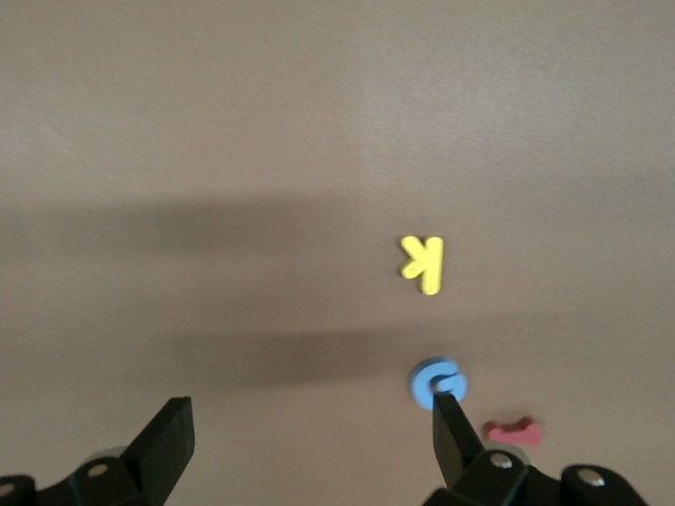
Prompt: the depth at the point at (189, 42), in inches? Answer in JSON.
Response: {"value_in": 8.2}

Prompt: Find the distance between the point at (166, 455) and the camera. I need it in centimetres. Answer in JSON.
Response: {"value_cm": 12.5}

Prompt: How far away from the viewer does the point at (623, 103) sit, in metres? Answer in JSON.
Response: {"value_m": 0.217}

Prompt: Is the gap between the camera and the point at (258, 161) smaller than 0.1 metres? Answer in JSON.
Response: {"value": false}

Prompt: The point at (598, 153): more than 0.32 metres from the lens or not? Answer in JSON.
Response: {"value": false}

